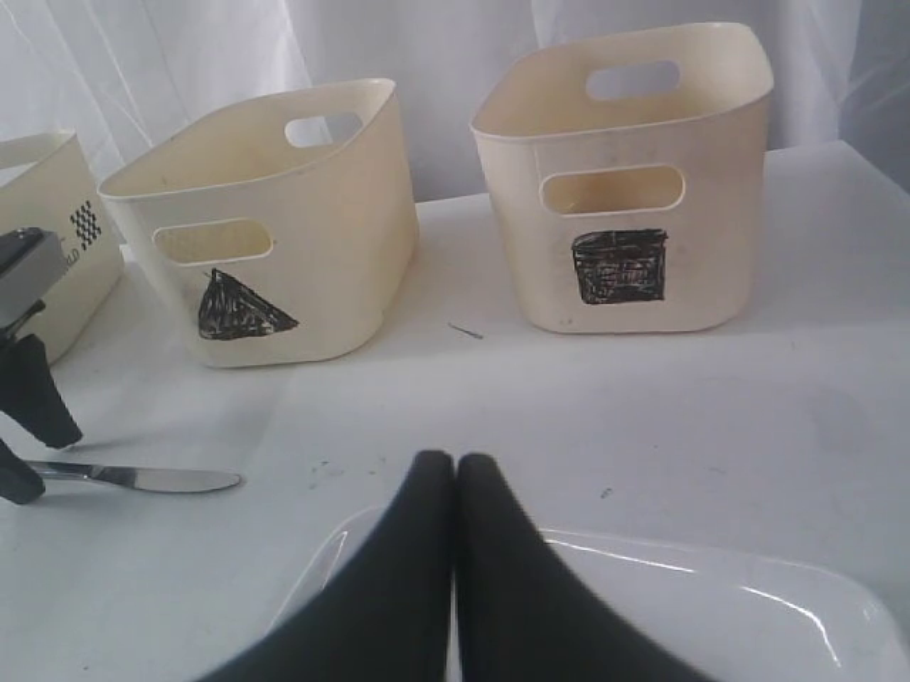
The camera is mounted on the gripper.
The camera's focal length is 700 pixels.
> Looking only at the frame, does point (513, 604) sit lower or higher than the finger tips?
Lower
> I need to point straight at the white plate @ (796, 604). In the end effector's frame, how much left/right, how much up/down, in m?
Right 0.151 meters; down 0.152 meters
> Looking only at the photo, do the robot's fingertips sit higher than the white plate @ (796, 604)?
Yes
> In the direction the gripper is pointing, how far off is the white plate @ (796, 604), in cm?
14.2 centimeters
